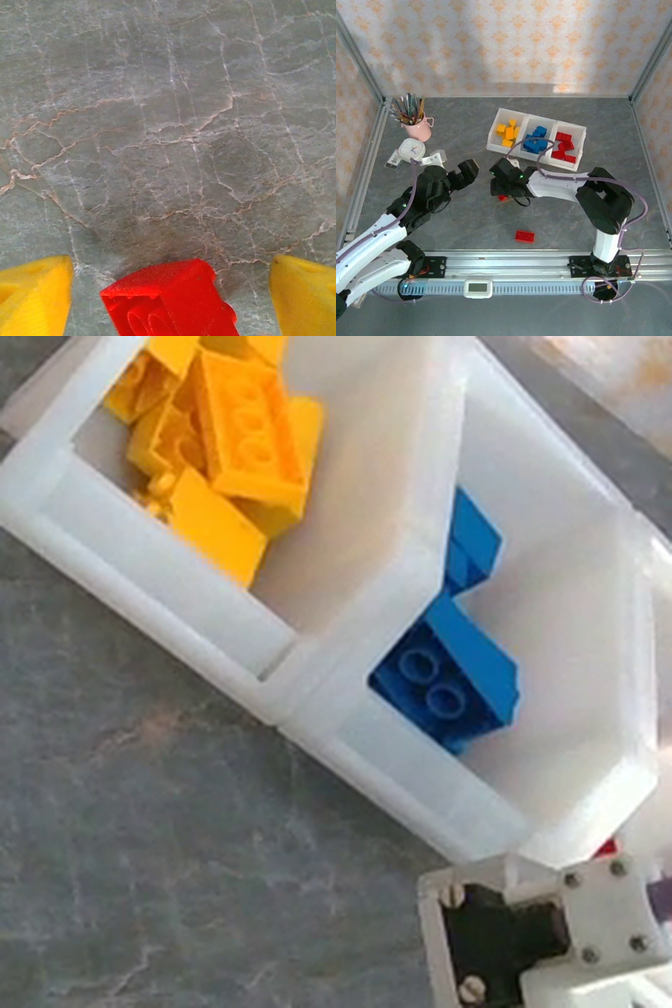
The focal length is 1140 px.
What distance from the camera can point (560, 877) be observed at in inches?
9.01

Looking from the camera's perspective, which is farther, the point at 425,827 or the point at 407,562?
the point at 425,827

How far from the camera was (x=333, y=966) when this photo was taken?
38.3 centimetres

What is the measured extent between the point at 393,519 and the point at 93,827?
0.449ft

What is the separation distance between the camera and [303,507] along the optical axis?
1.371 ft

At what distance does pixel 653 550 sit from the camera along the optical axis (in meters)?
0.51

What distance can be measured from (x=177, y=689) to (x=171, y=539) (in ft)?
0.20

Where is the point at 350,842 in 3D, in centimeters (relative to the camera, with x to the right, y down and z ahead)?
(0.4, 6.1, 41.3)

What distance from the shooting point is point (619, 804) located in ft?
1.38

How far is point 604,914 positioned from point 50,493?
0.606 feet

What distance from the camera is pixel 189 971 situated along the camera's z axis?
0.34 m

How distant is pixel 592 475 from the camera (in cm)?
49.0

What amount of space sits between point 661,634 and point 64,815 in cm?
32.6

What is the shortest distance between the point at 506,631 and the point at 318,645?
166 millimetres

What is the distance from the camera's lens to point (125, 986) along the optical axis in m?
0.32

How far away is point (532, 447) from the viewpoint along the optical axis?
0.48m

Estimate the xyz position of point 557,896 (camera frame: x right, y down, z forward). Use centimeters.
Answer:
(4.2, 4.3, 22.6)

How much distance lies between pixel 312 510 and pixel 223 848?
12.7 cm

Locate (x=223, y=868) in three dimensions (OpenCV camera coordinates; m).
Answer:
(-0.036, 0.063, 0.363)
